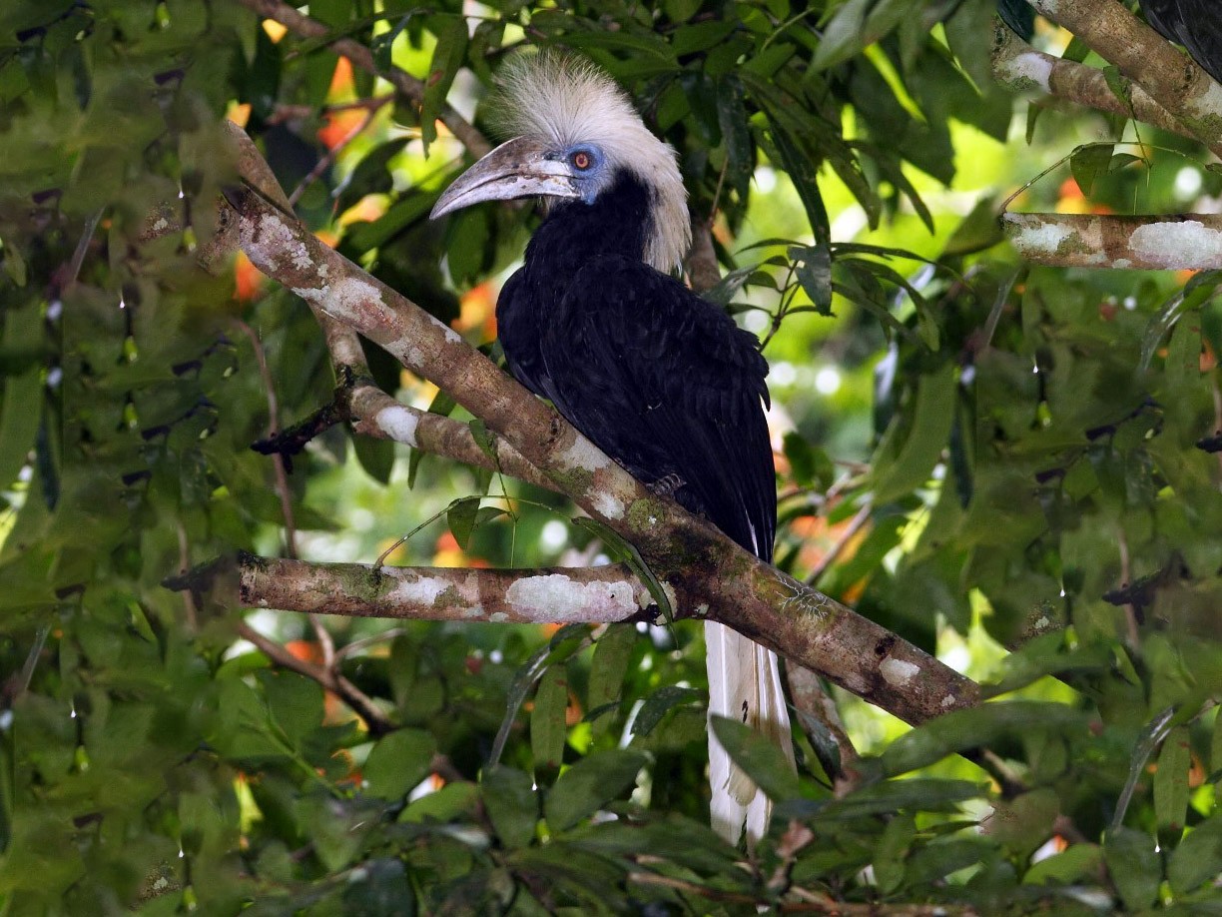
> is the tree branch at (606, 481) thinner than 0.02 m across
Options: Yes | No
No
